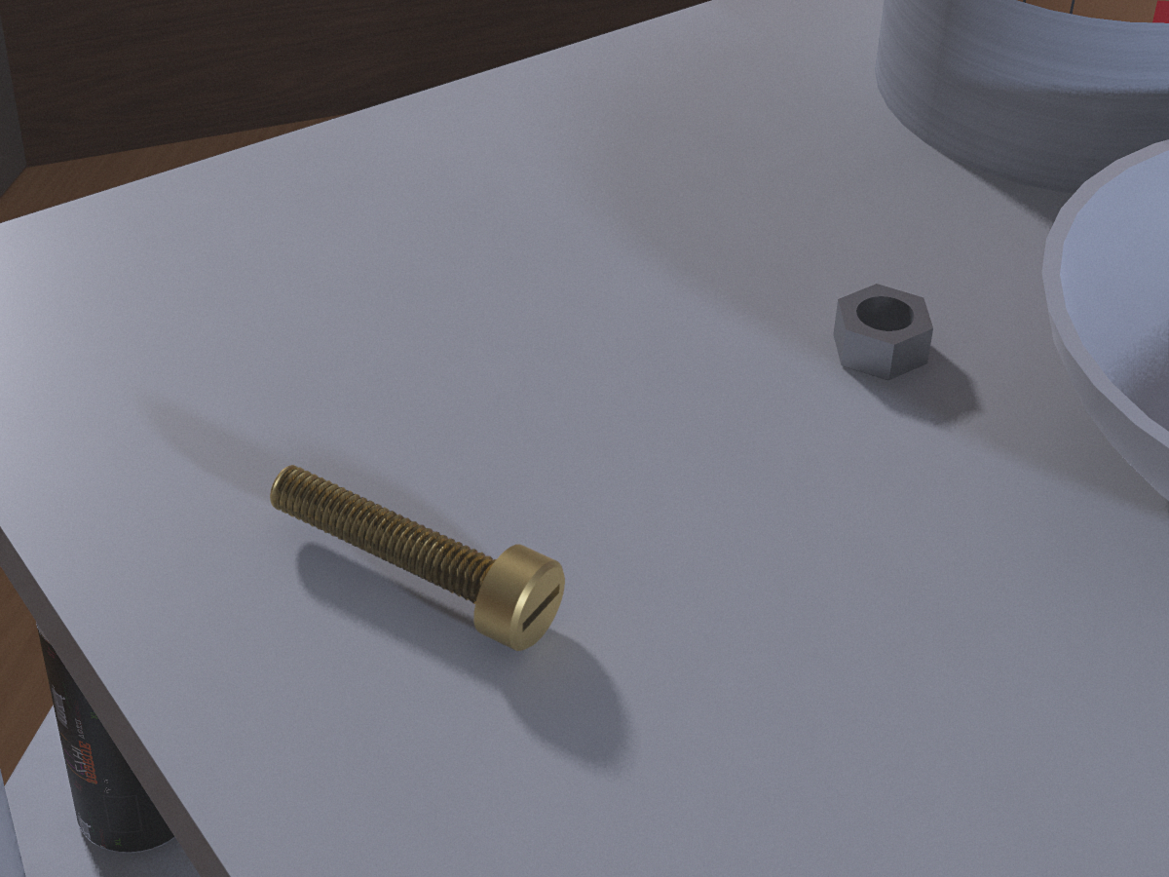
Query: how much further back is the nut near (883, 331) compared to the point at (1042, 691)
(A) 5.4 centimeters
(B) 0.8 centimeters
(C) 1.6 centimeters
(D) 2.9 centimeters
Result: A
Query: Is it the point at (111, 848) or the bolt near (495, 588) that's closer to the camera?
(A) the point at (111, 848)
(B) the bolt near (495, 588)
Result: B
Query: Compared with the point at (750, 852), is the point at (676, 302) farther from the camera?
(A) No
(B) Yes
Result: B
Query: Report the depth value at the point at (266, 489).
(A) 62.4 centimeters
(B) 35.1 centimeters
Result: B
